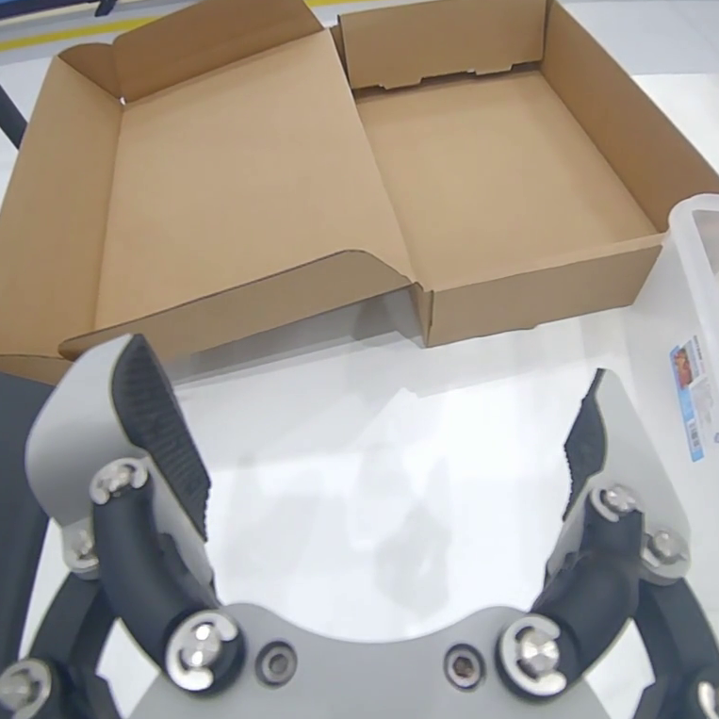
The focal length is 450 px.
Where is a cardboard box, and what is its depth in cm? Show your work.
Position in the image: (228, 171)
Endpoints: (6, 192), (674, 128)
Span in the image = sqrt((674 - 6)^2 + (192 - 128)^2) = 671 px
True span: about 43.9 cm
Depth = focal length * true span / span in the image = 450 * 43.9 / 671 = 29.4 cm
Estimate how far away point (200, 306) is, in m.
0.215
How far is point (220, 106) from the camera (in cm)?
36.0
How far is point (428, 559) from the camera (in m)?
0.238
